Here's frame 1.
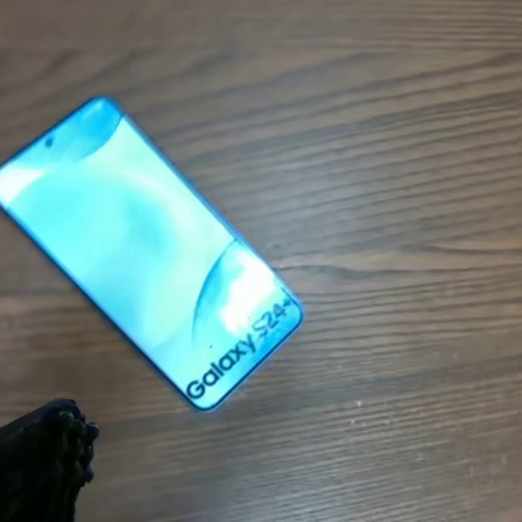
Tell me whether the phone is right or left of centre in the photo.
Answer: left
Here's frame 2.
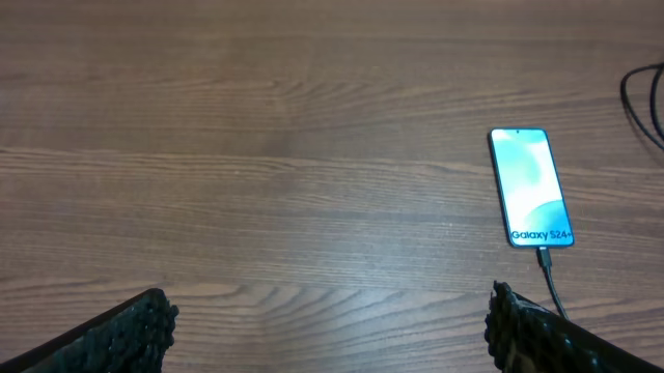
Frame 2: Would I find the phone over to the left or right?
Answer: right
